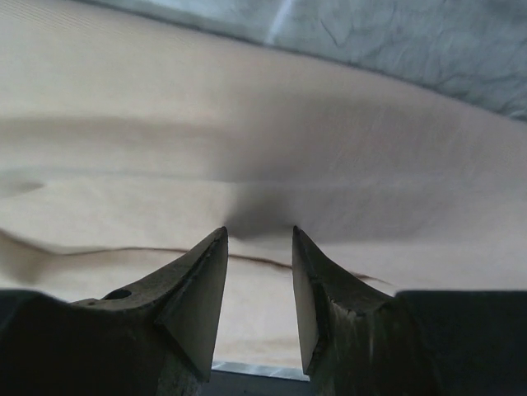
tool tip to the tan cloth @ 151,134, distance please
Approx. 64 mm
